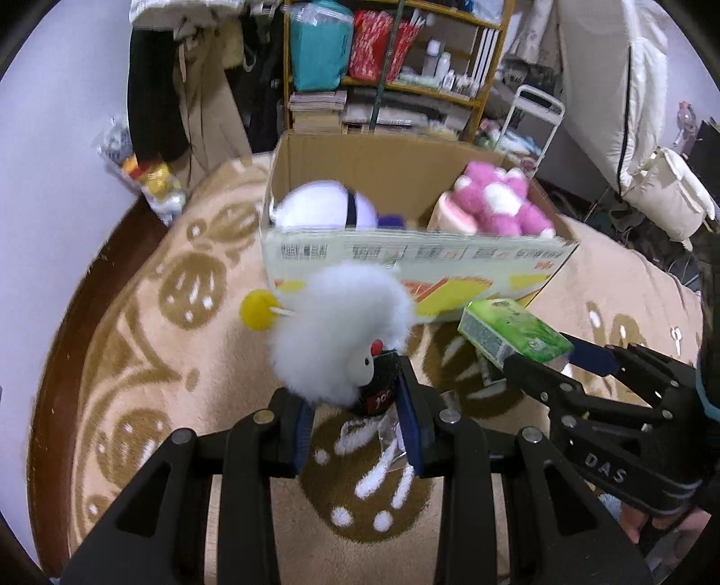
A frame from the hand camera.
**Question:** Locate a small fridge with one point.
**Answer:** There isn't a small fridge in this view.

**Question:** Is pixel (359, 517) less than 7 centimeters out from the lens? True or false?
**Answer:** false

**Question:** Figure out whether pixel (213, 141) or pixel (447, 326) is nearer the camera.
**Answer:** pixel (447, 326)

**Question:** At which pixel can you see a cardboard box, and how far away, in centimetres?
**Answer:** (405, 269), 17.2 centimeters

